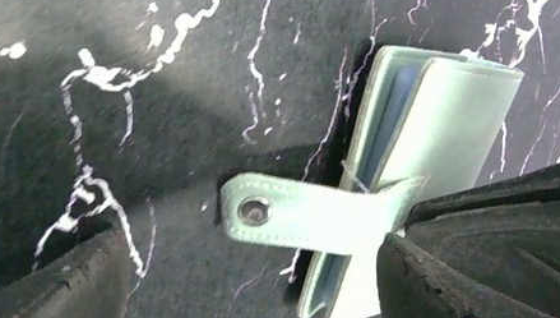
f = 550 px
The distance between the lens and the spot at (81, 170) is 13 cm.
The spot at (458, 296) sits 9 cm from the camera.
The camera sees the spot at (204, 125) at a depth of 15 cm.
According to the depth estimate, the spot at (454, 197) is 20 cm from the camera.
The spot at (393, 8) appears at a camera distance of 18 cm.
